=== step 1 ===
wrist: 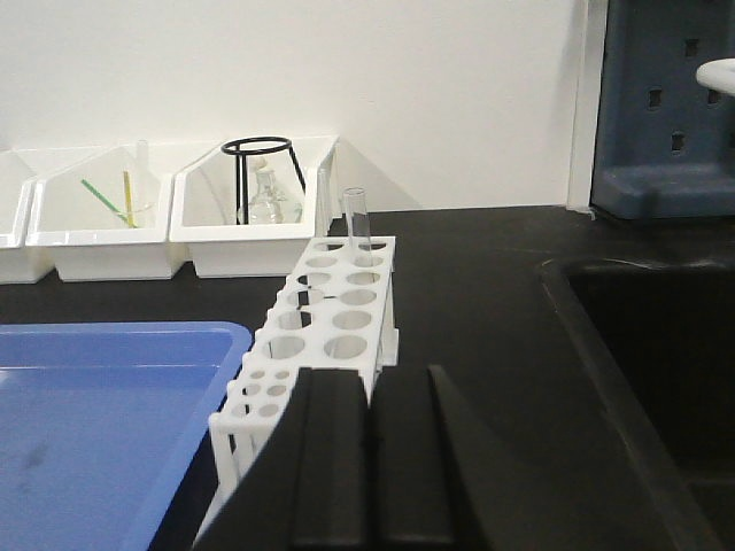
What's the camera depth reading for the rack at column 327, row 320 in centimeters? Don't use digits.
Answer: thirty-three centimetres
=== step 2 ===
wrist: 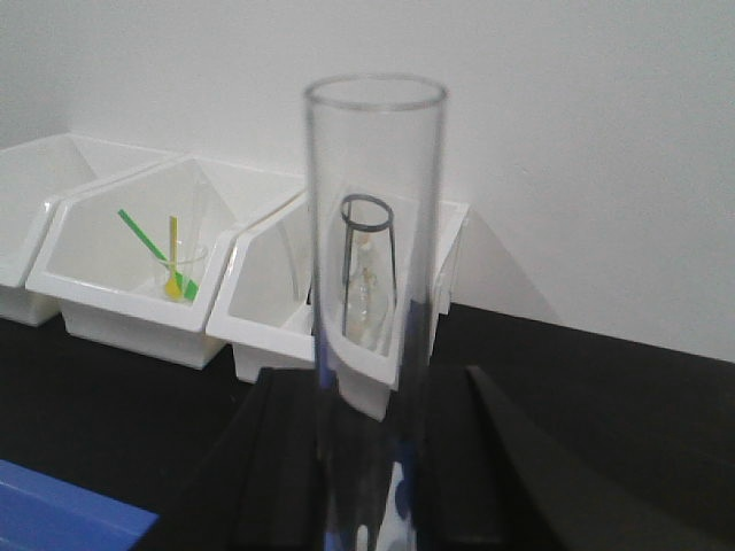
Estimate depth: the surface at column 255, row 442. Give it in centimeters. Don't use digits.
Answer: nine centimetres
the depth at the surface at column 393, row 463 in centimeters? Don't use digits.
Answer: nine centimetres
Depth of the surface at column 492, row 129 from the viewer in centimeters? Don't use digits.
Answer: fifty-three centimetres
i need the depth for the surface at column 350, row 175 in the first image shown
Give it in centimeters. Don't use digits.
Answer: seventy-nine centimetres
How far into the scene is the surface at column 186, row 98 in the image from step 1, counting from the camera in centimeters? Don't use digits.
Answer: seventy-seven centimetres
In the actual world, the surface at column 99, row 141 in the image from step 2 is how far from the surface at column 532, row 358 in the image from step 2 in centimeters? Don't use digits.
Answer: fifty-three centimetres
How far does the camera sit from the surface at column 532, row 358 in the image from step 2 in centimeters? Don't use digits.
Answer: fifty-two centimetres
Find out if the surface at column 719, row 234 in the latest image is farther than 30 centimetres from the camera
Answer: yes
